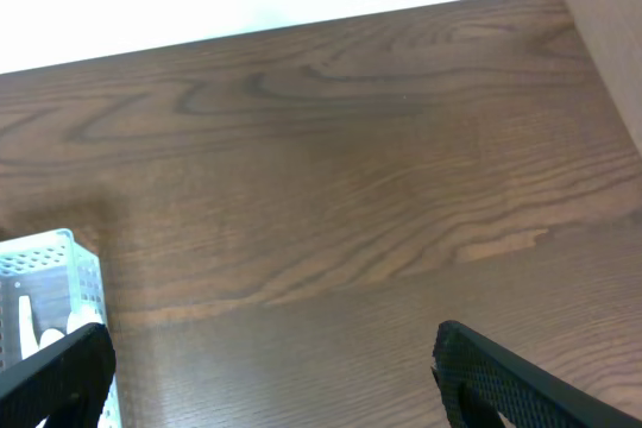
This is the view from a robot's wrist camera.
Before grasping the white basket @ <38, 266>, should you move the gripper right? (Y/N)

N

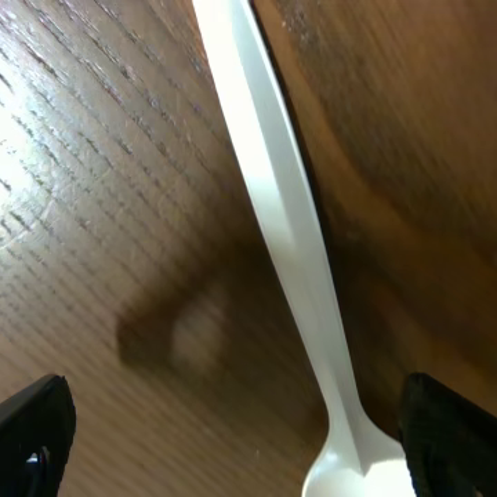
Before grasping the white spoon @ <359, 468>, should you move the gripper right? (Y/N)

Y

